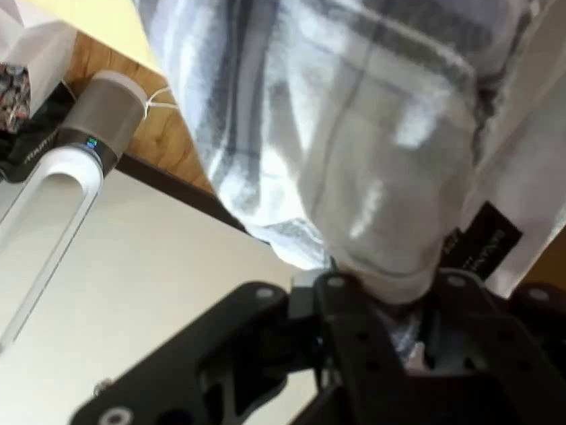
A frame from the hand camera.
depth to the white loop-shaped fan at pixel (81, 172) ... 5 ft
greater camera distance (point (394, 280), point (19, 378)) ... Point (19, 378)
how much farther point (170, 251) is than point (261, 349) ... 6 ft
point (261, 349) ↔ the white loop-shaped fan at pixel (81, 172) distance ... 5 ft
